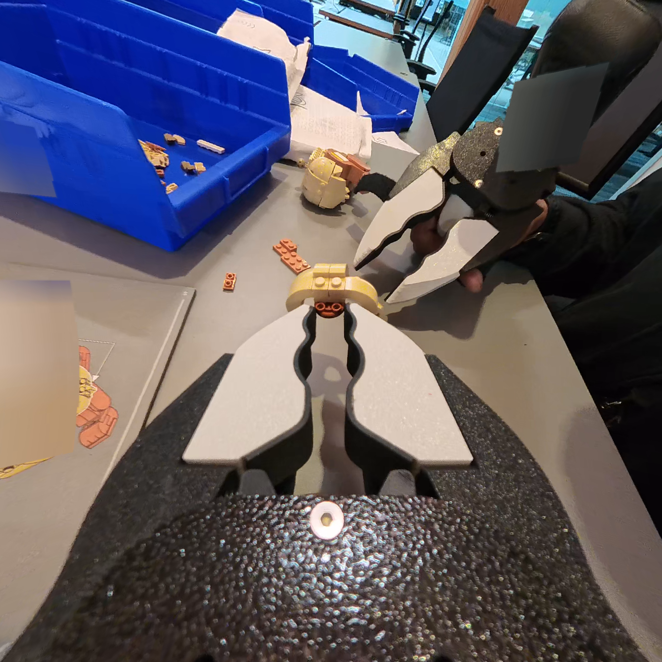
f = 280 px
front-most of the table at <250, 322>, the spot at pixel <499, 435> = the spot at pixel <499, 435>
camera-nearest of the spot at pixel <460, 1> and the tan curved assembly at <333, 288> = the tan curved assembly at <333, 288>
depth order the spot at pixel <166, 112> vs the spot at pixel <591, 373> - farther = the spot at pixel <166, 112>
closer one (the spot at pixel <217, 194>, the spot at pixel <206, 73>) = the spot at pixel <217, 194>
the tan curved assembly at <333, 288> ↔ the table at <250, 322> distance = 9.8 cm
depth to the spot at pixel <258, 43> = 35.6 cm
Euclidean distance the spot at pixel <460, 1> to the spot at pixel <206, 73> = 571.5 cm
